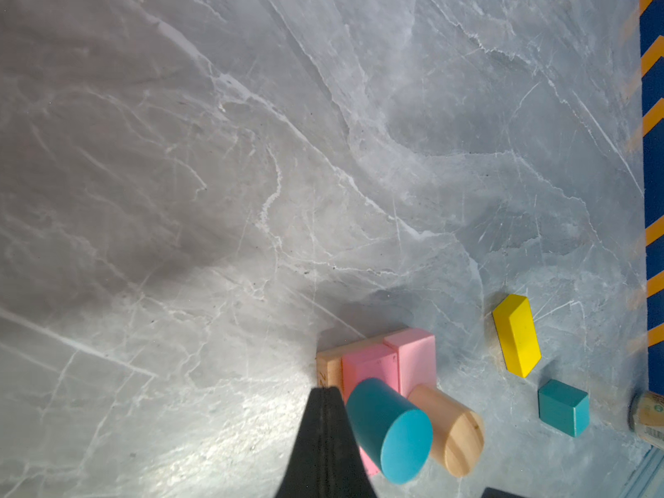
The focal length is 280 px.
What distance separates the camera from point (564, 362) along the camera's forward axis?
0.315 metres

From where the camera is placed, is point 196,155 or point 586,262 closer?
point 196,155

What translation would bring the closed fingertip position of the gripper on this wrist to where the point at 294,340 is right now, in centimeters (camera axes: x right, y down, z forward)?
(-1.9, 0.0, 6.7)

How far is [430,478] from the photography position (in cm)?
22.1

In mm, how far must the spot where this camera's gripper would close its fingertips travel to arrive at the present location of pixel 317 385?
80

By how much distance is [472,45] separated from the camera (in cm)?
22.2

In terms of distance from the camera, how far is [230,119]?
0.139m

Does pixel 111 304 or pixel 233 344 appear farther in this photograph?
pixel 233 344

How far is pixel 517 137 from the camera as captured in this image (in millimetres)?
256

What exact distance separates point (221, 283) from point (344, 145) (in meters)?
0.103

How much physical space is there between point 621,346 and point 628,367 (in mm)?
44

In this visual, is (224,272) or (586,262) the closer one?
(224,272)

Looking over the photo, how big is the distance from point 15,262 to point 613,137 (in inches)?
21.47

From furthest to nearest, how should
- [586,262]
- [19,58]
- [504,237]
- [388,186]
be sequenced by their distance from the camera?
[586,262] > [504,237] > [388,186] > [19,58]

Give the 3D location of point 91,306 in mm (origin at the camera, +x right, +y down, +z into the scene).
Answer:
(-102, 23, 116)

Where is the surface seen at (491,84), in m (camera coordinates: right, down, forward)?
(0.133, -0.129, 0.235)

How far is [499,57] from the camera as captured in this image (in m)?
0.238

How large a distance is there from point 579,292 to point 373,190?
0.990ft

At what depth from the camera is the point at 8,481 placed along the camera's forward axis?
107 mm

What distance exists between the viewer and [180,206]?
0.428ft

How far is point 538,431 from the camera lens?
29.5cm

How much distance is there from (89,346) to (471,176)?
261mm

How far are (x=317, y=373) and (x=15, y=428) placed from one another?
0.429 feet

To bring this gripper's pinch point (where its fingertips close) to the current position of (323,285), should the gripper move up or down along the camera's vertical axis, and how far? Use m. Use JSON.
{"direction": "up", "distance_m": 0.029}

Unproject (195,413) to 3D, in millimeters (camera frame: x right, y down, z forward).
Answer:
(-68, 76, 138)

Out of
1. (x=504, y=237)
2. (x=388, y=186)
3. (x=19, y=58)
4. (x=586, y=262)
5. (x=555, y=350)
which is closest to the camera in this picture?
(x=19, y=58)

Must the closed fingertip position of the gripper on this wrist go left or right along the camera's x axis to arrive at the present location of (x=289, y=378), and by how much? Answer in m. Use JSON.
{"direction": "left", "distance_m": 0.022}
